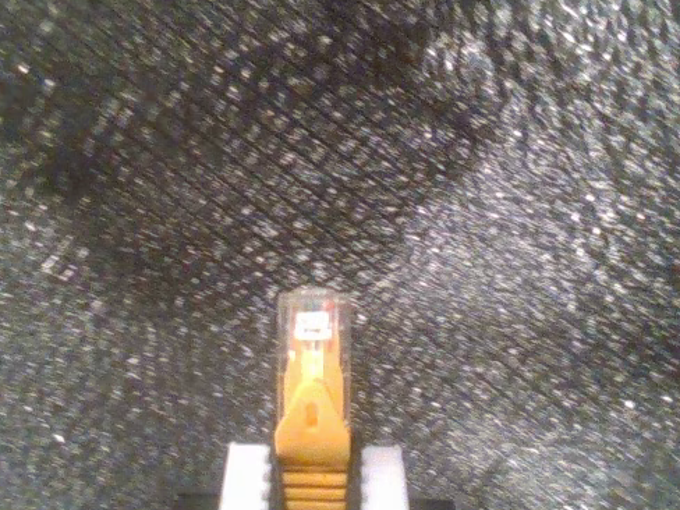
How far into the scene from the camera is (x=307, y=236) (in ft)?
1.07

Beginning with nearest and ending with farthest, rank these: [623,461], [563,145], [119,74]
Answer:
1. [623,461]
2. [563,145]
3. [119,74]

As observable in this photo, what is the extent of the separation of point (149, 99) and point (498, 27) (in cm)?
14.1

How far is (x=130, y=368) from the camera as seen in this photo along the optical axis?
32.3cm

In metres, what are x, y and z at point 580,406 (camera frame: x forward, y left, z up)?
(0.301, -0.085, -0.053)

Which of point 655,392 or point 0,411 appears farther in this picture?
point 0,411

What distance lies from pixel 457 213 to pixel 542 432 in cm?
8.5

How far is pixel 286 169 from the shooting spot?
1.092 feet

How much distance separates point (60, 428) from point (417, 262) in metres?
0.15

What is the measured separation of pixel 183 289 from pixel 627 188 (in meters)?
0.17

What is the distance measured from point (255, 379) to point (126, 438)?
0.05 meters

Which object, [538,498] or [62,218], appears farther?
[62,218]

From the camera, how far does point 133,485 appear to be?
0.31 meters

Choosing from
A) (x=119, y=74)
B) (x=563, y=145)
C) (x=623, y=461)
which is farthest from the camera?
(x=119, y=74)

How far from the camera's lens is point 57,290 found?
1.095 feet

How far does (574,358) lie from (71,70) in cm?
23.0

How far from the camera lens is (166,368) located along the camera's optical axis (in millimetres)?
321

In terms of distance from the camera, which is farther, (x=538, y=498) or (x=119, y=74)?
(x=119, y=74)

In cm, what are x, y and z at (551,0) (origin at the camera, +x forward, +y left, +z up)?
(33.5, -8.1, 9.8)

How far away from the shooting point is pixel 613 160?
0.32 meters

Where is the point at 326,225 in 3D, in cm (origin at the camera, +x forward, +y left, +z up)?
(32.6, 0.5, 1.2)

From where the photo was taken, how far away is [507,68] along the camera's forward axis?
33.1cm

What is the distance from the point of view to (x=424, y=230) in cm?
32.1
